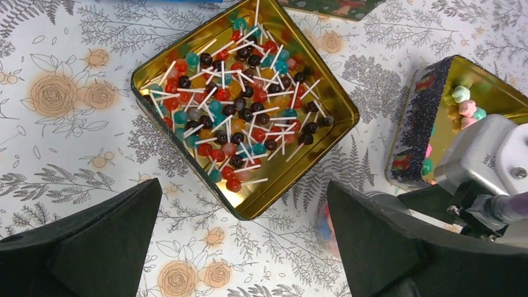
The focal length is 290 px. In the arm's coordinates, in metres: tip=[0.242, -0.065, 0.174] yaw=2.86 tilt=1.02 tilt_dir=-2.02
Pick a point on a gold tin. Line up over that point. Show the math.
Gold tin: pixel (249, 202)
Where the gripper would land: (208, 186)
Gap right in the picture ≈ 0.051 m
Gap up in the picture ≈ -0.018 m
Picture right, in the arm's axes = (cos(yaw), sin(yaw)) = (cos(2.86), sin(2.86)) = (-0.961, 0.278)
Picture up, in the arm's axes = (-sin(yaw), cos(yaw)) = (-0.278, -0.961)
Move = gap right × picture right + gap up × picture up = 0.051 × (-0.961, 0.278) + (-0.018) × (-0.278, -0.961) = (-0.044, 0.031) m
Target = tip + move = (0.242, -0.065) + (-0.044, 0.031) = (0.198, -0.034) m
Distance to move = √((-0.044)² + 0.031²) = 0.054 m
Lined up to begin with (within 0.02 m)? 0.054 ≥ 0.02, so no
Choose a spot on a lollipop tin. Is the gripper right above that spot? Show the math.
Lollipop tin: pixel (241, 95)
Where the gripper would land: (208, 186)
Gap right in the picture ≈ 0.040 m
Gap up in the picture ≈ 0.100 m
Picture right, in the arm's axes = (cos(yaw), sin(yaw)) = (cos(2.86), sin(2.86)) = (-0.961, 0.278)
Picture up, in the arm's axes = (-sin(yaw), cos(yaw)) = (-0.278, -0.961)
Move = gap right × picture right + gap up × picture up = 0.040 × (-0.961, 0.278) + 0.100 × (-0.278, -0.961) = (-0.066, -0.085) m
Target = tip + move = (0.242, -0.065) + (-0.066, -0.085) = (0.176, -0.150) m
Distance to move = √((-0.066)² + (-0.085)²) = 0.108 m
Lined up (within 0.02 m)? 0.108 ≥ 0.02, so no
